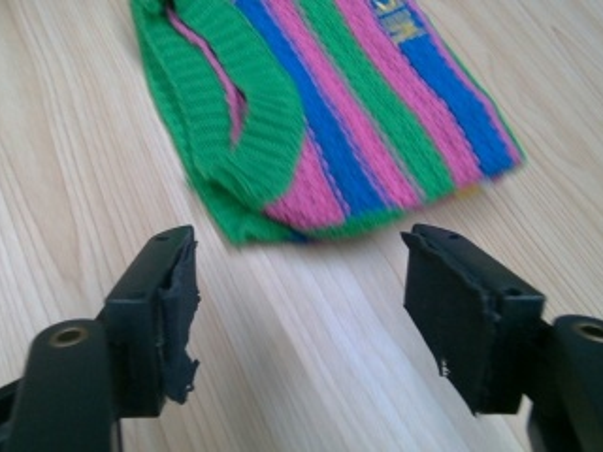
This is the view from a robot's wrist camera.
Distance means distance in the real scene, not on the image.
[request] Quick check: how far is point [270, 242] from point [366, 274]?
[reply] About 4 cm
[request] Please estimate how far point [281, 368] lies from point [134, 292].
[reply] About 9 cm
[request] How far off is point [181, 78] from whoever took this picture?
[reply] About 17 cm
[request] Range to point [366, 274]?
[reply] About 16 cm
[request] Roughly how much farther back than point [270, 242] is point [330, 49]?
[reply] About 3 cm
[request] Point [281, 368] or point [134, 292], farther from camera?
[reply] Point [281, 368]
